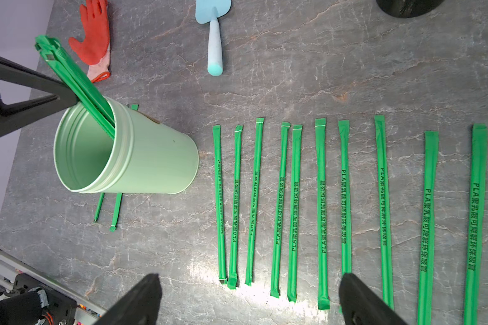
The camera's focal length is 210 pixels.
Robot self-check: advance 30 centimeters in gripper direction; still short of the mint-green cup located at (147, 161)?
(A) No
(B) Yes
Answer: (A) No
How much do the fingers need to go left or right to get in line with the mint-green cup located at (147, 161)?
(A) 13.1 centimeters to the left
(B) 13.1 centimeters to the right
Answer: (A) 13.1 centimeters to the left
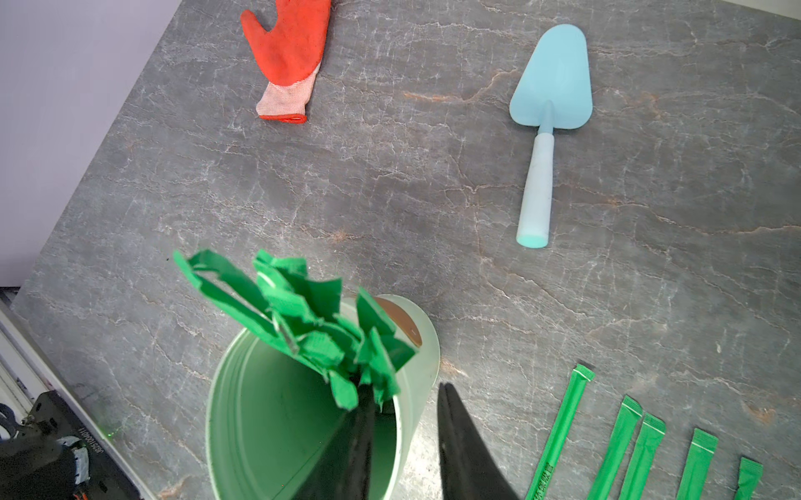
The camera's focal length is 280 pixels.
Robot self-check: advance 30 centimeters in gripper direction; still short of the red glove located at (288, 49)?
(A) Yes
(B) No
Answer: (A) Yes
How much do the fingers need to go left or right to get in line with the red glove located at (288, 49)?
(A) 14.9 centimeters to the right
(B) 14.9 centimeters to the left
Answer: (B) 14.9 centimeters to the left
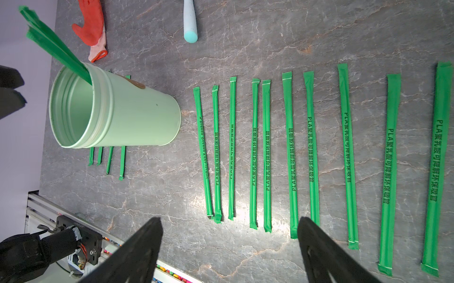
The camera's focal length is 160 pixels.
Robot self-check: advance 8 centimeters in gripper direction; still short of the mint-green cup located at (109, 113)?
(A) Yes
(B) No
Answer: (A) Yes
How much do the fingers need to go left or right to get in line with the mint-green cup located at (109, 113)?
(A) 15.1 centimeters to the right
(B) 15.1 centimeters to the left
Answer: (B) 15.1 centimeters to the left
